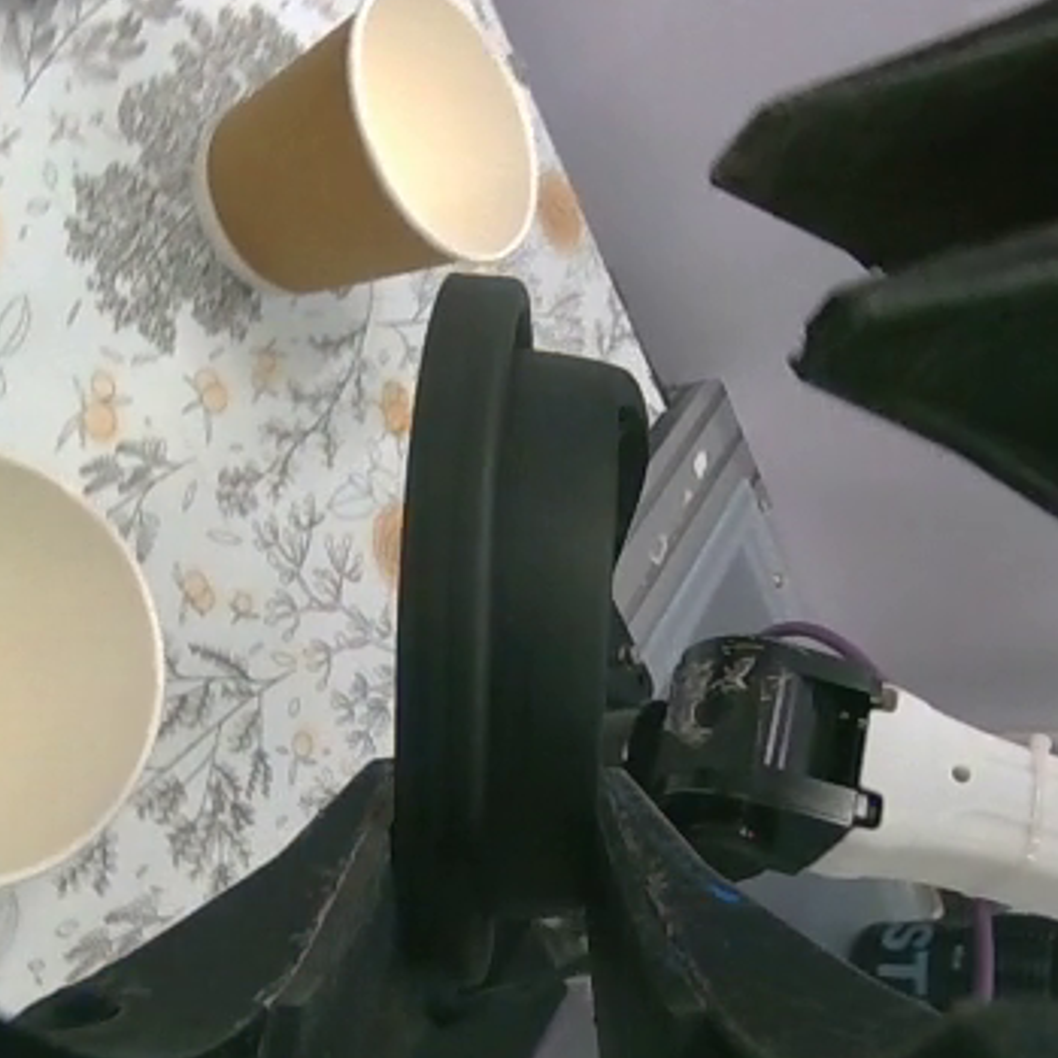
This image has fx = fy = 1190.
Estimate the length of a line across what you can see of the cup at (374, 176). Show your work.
Physical size: about 11.0 cm
Edges: (252, 280), (504, 67)
Apparent size = sqrt((504 - 252)^2 + (280 - 67)^2) = 330 px
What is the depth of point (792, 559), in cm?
76.1
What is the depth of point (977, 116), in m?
0.154
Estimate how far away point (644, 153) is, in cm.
61.9
